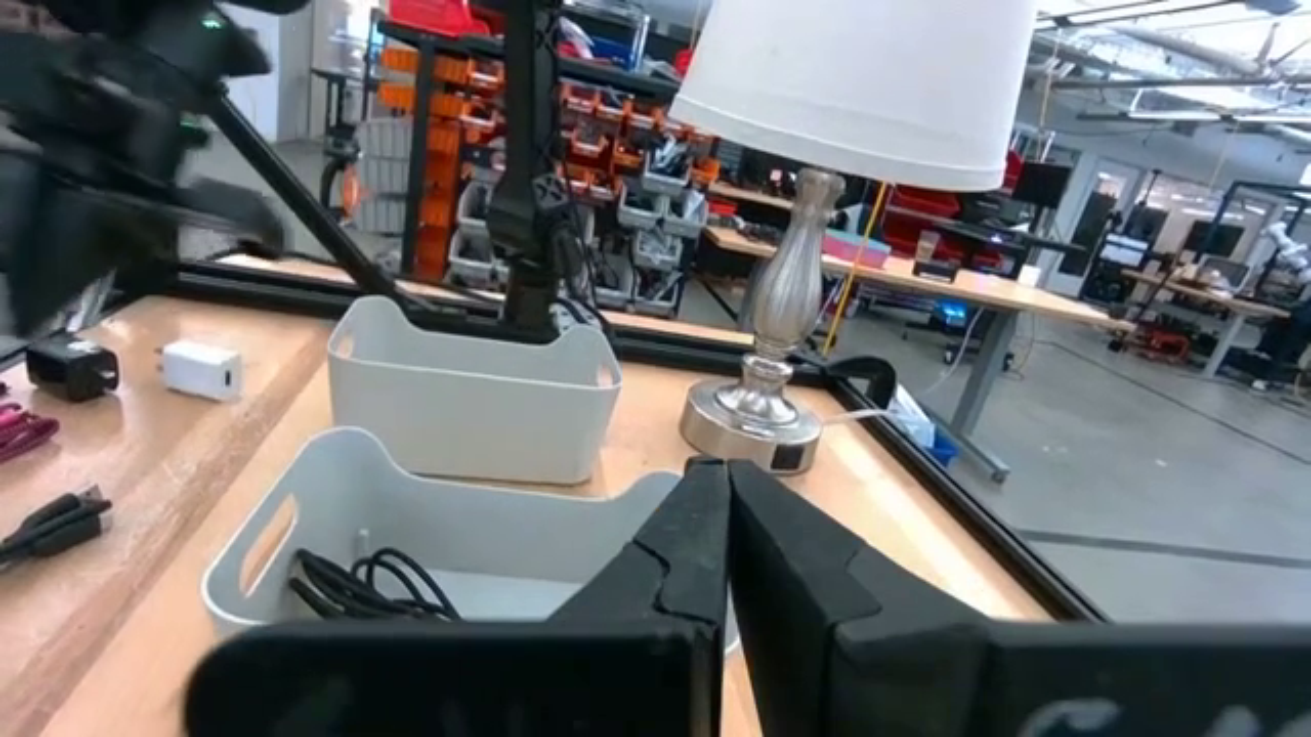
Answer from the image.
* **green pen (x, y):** no green pen in view
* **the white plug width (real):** 3.9 cm
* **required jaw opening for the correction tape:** not in the image
